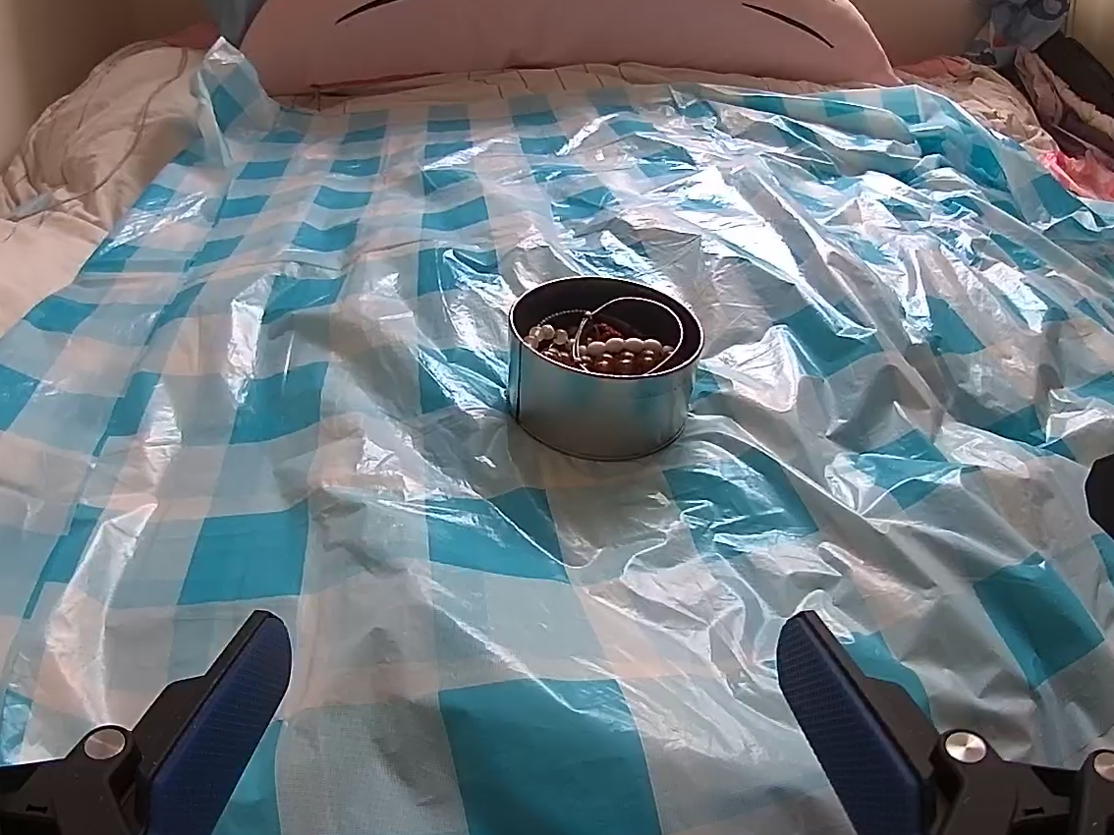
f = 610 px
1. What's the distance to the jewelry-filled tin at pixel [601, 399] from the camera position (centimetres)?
27 cm
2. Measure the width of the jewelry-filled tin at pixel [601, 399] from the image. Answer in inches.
3 in
